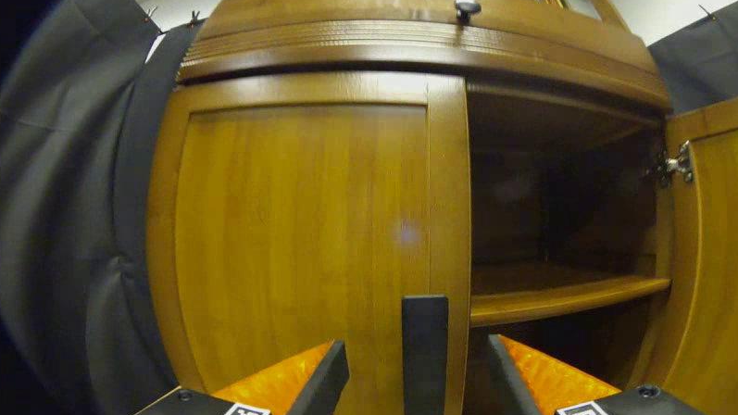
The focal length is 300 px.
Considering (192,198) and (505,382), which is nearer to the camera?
(505,382)

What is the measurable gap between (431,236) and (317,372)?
0.139m

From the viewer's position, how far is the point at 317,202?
0.719ft

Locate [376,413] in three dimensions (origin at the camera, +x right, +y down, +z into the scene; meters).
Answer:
(-0.002, 0.209, 0.206)

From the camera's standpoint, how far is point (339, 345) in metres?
0.148

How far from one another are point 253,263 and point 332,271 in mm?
64

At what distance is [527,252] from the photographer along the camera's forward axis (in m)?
0.529

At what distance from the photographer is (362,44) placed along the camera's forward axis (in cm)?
22.1

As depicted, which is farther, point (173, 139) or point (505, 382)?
point (173, 139)

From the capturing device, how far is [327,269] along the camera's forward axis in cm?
21.7

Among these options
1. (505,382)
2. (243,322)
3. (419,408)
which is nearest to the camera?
(505,382)

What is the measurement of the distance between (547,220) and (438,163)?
43.2 cm

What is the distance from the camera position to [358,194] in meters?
0.219

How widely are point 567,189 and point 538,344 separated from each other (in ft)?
1.291

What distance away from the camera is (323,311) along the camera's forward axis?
0.703 ft

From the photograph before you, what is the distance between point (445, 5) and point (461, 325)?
13.38 inches

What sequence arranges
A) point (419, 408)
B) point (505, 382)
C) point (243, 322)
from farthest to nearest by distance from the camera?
point (243, 322), point (419, 408), point (505, 382)

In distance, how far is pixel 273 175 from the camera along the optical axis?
0.723 feet

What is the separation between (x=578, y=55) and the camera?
0.701 ft

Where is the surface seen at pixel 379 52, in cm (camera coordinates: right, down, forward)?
(0.4, -14.9, 22.0)

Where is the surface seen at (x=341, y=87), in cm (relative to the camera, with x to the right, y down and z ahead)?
(-2.5, -11.0, 22.2)

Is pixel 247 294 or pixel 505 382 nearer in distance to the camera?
pixel 505 382

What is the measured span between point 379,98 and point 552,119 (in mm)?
205
